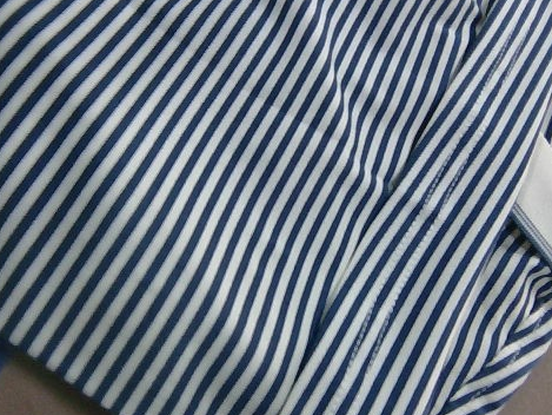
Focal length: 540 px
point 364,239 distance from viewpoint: 20.4 cm
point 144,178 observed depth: 17.2 cm
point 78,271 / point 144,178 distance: 3.5 cm
